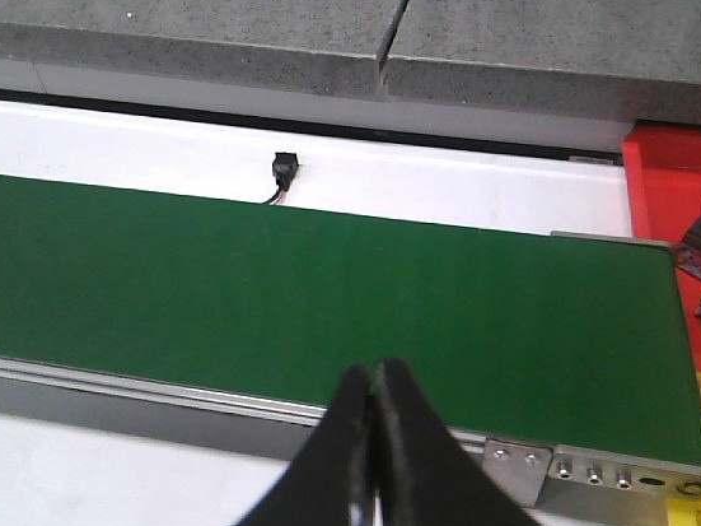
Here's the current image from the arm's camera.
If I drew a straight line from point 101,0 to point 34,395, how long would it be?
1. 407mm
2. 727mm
1. 407mm
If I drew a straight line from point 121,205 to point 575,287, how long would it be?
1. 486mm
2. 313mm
2. 313mm
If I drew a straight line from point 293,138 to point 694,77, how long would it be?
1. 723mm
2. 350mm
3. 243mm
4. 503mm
2. 350mm
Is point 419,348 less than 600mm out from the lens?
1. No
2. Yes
2. Yes
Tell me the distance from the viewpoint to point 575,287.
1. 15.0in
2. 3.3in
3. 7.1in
1. 15.0in
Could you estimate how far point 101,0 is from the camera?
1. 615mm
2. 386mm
1. 615mm
